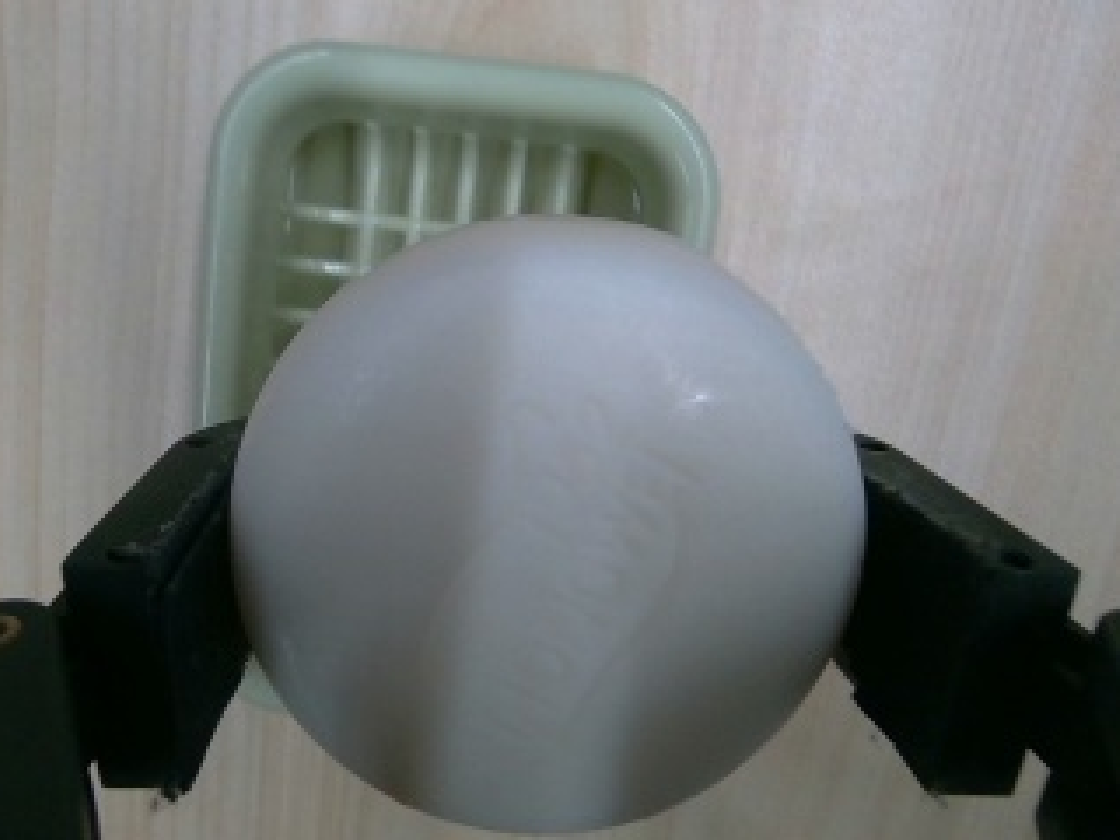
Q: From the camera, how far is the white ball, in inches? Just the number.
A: 2.7
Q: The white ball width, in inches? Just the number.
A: 2.4
